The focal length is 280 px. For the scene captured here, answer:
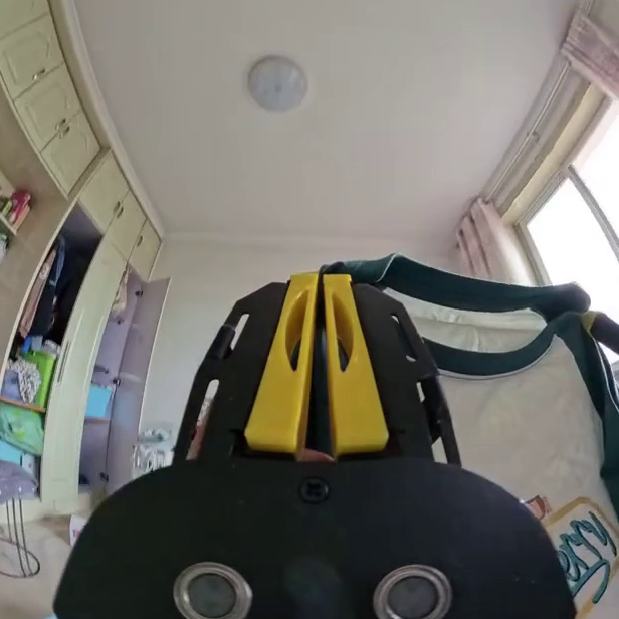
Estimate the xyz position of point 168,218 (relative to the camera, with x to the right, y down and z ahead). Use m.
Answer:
(-1.803, -1.097, 3.186)

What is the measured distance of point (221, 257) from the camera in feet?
11.22

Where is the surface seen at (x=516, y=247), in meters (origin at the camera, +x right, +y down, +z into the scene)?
(2.368, -0.637, 2.641)

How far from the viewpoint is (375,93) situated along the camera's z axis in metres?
1.82

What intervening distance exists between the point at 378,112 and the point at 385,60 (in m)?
0.47

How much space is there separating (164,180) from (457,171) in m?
3.22

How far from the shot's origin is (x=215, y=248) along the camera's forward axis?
136.97 inches

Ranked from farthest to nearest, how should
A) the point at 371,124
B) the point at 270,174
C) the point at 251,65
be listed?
the point at 270,174 → the point at 371,124 → the point at 251,65

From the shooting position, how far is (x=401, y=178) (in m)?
2.66

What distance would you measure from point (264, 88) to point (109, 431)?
3.54 metres

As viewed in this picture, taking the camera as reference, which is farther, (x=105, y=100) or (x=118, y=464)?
(x=118, y=464)

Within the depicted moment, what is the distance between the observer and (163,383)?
2.73 meters

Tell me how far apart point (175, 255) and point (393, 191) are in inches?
110.97

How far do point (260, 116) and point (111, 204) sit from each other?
1.85 metres

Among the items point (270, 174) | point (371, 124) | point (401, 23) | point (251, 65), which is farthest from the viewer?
point (270, 174)

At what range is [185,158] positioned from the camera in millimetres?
2399

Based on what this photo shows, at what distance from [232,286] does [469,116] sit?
122.27 inches

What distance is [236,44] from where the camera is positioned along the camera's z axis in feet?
4.73

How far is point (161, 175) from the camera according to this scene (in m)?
2.57

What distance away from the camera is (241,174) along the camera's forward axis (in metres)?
2.62

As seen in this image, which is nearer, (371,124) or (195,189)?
(371,124)

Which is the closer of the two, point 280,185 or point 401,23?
point 401,23

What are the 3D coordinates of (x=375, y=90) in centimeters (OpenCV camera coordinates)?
(52.8, -175.1, 179.2)
